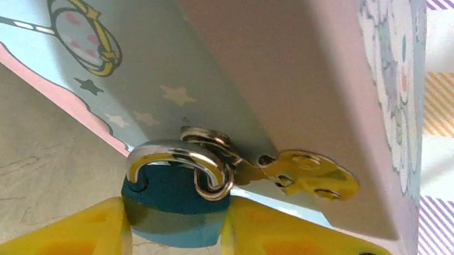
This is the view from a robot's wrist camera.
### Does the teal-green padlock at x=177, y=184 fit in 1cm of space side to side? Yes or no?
no

